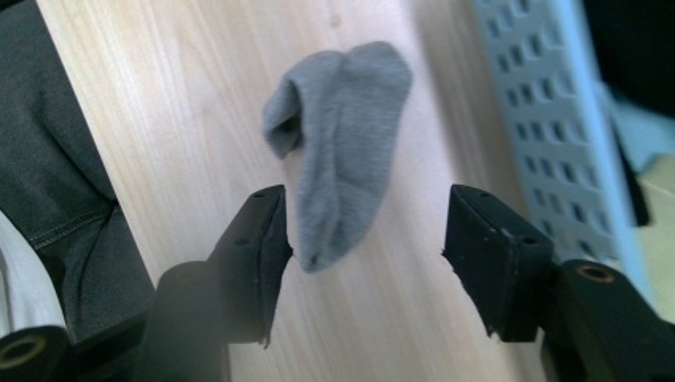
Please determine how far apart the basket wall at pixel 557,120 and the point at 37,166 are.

approx. 36.1 cm

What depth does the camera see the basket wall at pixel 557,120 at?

approx. 11.4 cm

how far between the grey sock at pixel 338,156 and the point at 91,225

approx. 28.0 cm

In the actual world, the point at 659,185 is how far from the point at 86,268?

approx. 40.8 cm

